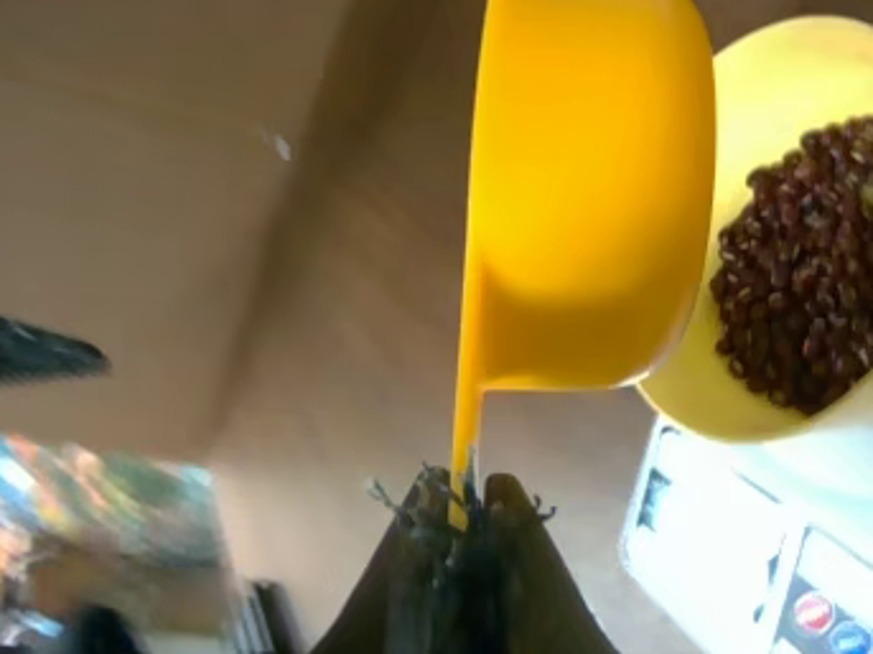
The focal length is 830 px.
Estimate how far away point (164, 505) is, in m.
2.495
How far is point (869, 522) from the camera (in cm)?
23.9
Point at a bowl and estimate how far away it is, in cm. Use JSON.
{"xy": [818, 69], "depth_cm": 24.2}
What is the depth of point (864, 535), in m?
0.239
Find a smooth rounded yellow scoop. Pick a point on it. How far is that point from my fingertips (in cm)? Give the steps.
Where the fingertips would meet: pixel (477, 513), depth ≈ 9.5 cm
Smooth rounded yellow scoop: pixel (591, 156), depth ≈ 9.4 cm
Ahead = object depth - fingertip depth = 9.4 - 9.5 = -0.1 cm
Right of the fingertips ≈ 1.3 cm
Down from the fingertips ≈ -4.1 cm
Straight-line distance = √(ahead² + right² + down²) = √((-0.1)² + 1.3² + (-4.1)²) = 4.3 cm
